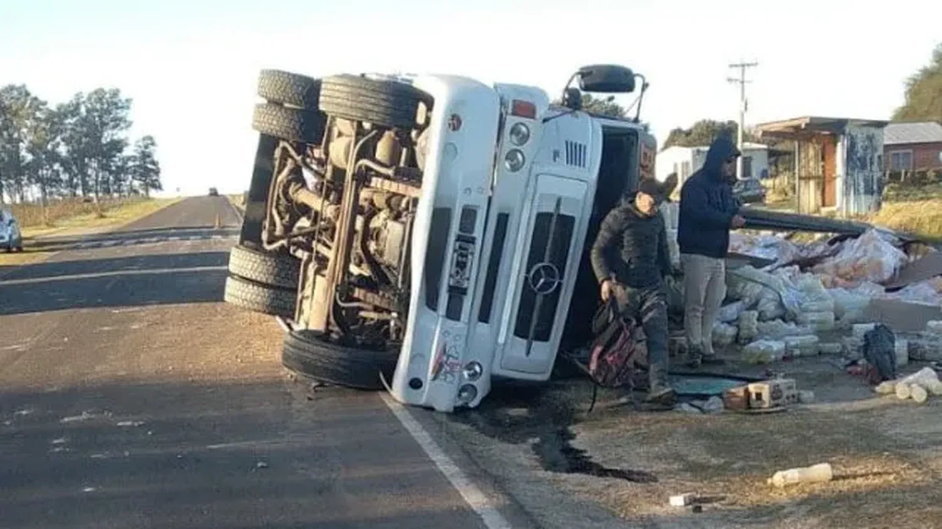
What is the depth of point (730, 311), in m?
12.445
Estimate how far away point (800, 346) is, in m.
11.625
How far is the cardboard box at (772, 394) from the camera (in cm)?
912.5
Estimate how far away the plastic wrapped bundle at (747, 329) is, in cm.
1220.3
